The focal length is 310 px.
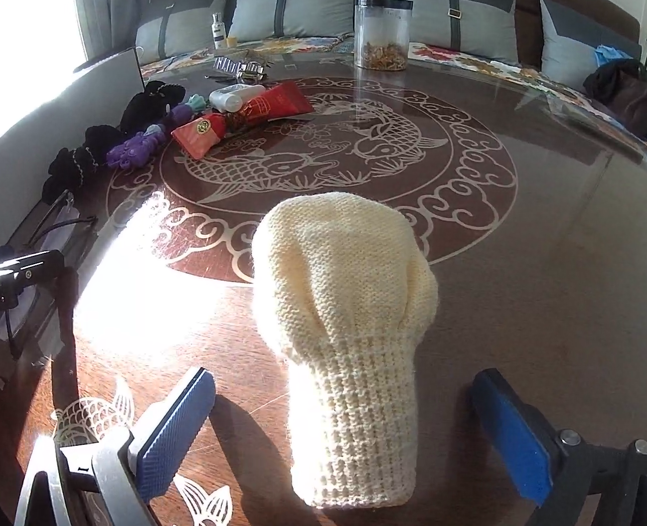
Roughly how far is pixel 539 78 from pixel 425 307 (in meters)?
1.235

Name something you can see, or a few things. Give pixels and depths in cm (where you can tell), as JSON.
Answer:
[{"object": "cream knitted mitten", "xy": [346, 319], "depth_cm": 8.3}, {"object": "glass-topped table", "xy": [561, 289]}]

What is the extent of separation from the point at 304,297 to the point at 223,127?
8.05 inches

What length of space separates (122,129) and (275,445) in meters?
0.333

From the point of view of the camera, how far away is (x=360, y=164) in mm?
205

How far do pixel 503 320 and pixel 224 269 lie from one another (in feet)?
0.455

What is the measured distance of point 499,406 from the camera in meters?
0.080

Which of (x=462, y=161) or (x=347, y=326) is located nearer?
(x=347, y=326)

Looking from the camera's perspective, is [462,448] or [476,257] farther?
[476,257]

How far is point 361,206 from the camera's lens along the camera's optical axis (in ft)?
0.321

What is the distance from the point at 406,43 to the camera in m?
0.362

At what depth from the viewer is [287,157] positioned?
0.216m

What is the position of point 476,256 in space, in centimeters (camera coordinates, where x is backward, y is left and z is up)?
(-14.9, -8.1, 0.5)

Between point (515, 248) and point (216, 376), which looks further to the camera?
point (515, 248)

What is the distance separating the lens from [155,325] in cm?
13.1

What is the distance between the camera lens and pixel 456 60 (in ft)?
2.441

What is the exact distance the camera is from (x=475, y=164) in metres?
0.208

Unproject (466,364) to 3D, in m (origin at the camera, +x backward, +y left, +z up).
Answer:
(-0.112, -0.059, -0.042)
